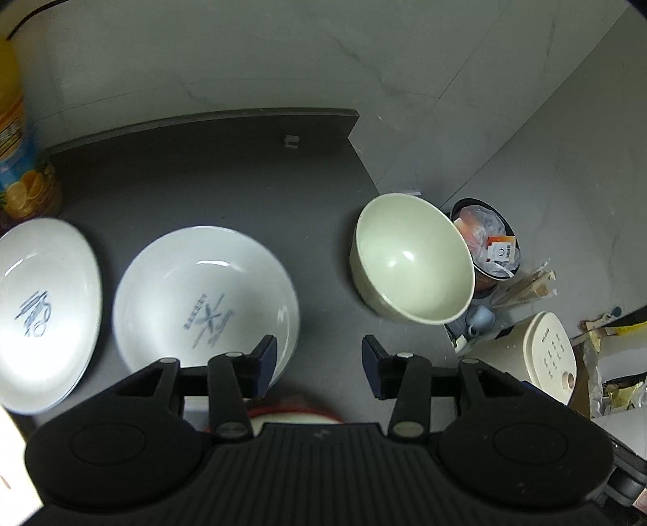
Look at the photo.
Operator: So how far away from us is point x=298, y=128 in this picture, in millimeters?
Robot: 382 millimeters
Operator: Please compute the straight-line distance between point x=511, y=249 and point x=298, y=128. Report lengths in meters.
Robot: 0.553 meters
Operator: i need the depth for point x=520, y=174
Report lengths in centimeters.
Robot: 65.4 centimeters
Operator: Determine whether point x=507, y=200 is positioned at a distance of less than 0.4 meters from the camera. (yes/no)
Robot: no
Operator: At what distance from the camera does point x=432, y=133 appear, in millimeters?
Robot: 530 millimeters
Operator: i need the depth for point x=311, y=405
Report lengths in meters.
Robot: 0.264 meters
